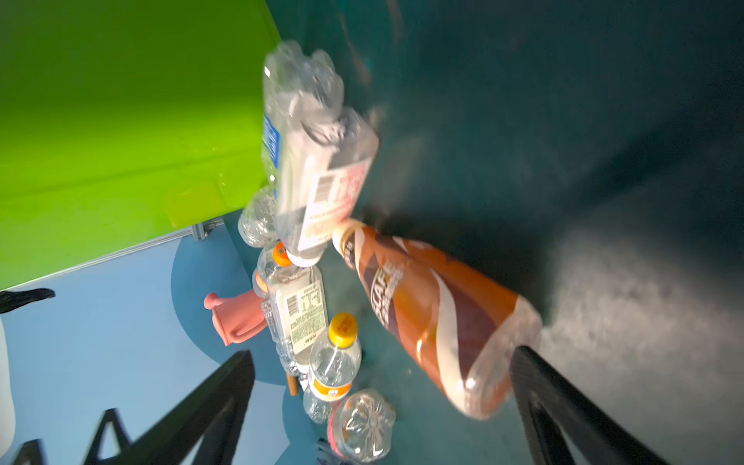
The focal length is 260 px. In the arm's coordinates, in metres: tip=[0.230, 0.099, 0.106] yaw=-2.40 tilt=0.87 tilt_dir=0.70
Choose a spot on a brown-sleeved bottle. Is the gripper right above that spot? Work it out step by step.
Brown-sleeved bottle: at (435, 318)
Where the gripper would land: (456, 292)
Error right in the image ≈ -0.002 m
Error up in the image ≈ -0.009 m
Image right, in the arm's axes = (cos(yaw), sin(yaw)) = (cos(-2.40), sin(-2.40)) = (-0.737, -0.675)
Image up, in the arm's axes = (-sin(yaw), cos(yaw)) = (0.675, -0.737)
Move = error right × image right + error up × image up = -0.002 × (-0.737, -0.675) + (-0.009) × (0.675, -0.737) = (-0.005, 0.008) m
Target = tip + move = (0.230, 0.099) + (-0.005, 0.008) = (0.225, 0.107) m
Length of the move = √((-0.005)² + 0.008²) = 0.009 m
Lined up (within 0.02 m)? 0.009 < 0.02, so yes
